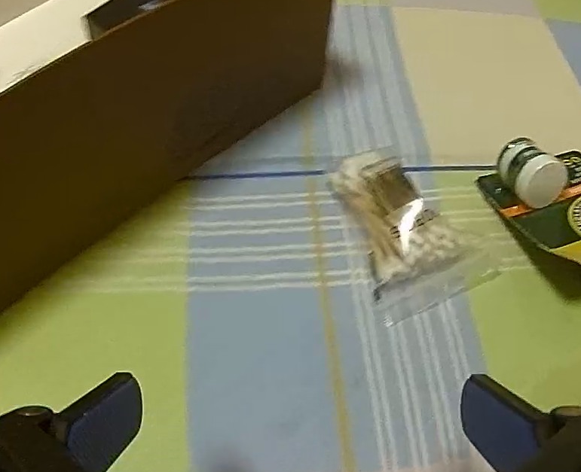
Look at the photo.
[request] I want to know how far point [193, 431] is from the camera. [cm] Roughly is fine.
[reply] 24
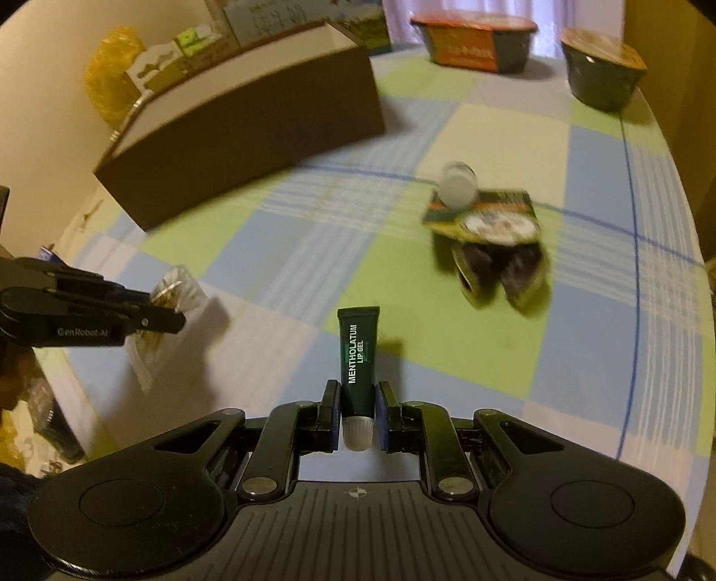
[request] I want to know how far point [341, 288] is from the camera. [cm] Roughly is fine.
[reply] 26
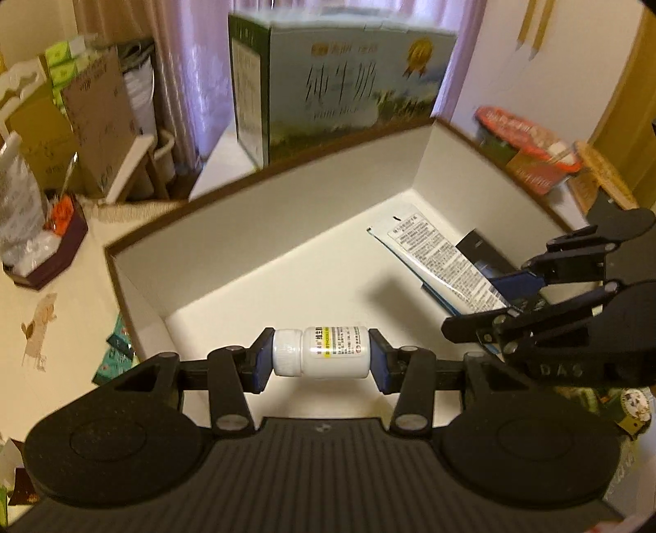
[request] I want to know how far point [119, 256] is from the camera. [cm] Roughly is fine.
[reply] 18
